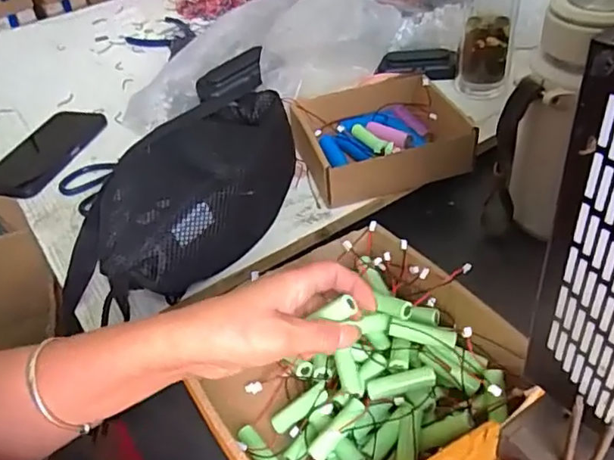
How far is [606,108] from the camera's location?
13.7 cm

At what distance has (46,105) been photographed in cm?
82.8

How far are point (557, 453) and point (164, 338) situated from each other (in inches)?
8.84

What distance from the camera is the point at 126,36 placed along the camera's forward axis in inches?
39.82

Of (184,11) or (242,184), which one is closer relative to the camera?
(242,184)

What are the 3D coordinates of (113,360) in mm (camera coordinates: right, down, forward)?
(-117, 79, 351)

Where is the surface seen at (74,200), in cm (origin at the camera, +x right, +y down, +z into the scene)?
(-25.5, -3.3, 63.6)

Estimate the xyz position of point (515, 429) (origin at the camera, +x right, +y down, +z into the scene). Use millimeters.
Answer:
(79, 75, 219)

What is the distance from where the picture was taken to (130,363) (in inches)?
13.82

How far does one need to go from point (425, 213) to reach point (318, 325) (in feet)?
1.009

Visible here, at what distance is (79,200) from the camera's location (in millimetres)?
638

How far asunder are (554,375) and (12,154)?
69.4cm

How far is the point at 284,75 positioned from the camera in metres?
0.660

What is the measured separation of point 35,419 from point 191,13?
88.2 centimetres

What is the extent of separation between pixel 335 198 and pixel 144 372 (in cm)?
29.2

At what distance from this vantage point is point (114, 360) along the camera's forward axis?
35.1cm

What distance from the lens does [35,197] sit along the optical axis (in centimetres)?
64.4

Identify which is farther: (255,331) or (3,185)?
(3,185)

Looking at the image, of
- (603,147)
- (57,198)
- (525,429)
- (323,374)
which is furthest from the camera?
(57,198)

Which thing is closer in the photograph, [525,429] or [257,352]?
[525,429]

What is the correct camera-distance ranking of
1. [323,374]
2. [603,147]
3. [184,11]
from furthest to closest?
[184,11]
[323,374]
[603,147]

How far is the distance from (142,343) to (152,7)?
0.952 metres

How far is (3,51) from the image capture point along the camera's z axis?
100.3cm
